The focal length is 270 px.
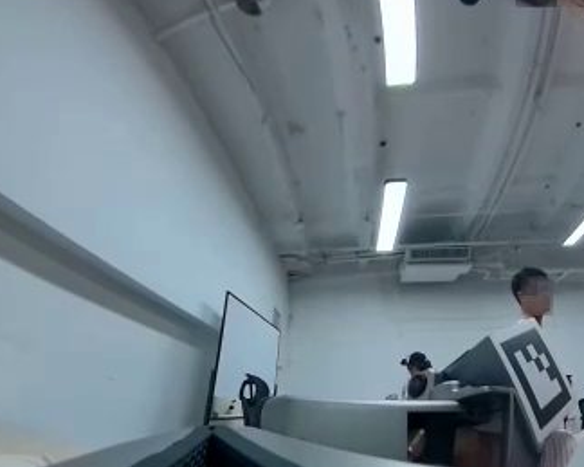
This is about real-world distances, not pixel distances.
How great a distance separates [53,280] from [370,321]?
13.590 ft

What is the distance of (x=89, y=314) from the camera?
38.40 inches

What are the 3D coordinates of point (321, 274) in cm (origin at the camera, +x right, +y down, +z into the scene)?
(51.6, 69.0, 468.4)

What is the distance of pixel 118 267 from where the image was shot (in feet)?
3.418

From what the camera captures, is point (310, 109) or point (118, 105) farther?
point (310, 109)

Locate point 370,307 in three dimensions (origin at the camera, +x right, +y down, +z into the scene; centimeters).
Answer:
(126.5, 112.0, 426.4)

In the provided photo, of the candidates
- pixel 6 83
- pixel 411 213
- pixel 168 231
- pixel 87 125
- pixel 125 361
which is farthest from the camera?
pixel 411 213

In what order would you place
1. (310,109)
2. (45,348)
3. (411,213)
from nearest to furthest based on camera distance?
(45,348) < (310,109) < (411,213)

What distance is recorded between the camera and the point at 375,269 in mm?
4582

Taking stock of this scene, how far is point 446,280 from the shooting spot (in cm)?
414.9

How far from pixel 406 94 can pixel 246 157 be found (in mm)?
1631

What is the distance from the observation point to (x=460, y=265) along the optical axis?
3.781 metres

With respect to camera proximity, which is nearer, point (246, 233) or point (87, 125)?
point (87, 125)

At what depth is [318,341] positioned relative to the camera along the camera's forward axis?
4.032 m

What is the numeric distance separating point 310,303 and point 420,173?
2.475 m

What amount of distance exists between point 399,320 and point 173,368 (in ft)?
11.706

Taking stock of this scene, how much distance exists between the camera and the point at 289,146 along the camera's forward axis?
9.301 ft

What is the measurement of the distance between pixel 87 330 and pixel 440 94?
3.306 metres

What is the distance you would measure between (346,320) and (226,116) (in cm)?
332.6

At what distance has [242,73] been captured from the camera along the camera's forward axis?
72.35 inches

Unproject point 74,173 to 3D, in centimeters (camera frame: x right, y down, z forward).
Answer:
(-84.4, -28.4, 88.1)

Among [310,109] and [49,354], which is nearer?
[49,354]

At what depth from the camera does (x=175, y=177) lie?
164.5cm
